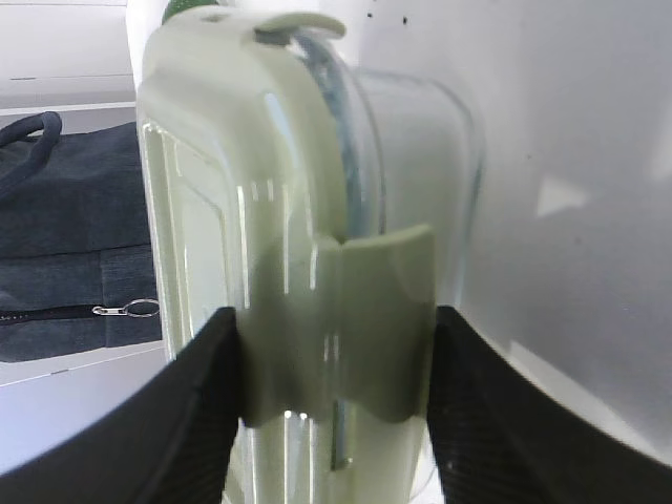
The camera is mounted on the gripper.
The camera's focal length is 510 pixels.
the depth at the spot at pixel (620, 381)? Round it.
about 4 in
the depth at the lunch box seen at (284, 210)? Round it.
about 4 in
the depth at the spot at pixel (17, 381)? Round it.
about 54 in
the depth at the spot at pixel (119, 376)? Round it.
about 58 in
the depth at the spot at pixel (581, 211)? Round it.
about 4 in
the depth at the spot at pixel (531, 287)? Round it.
about 4 in
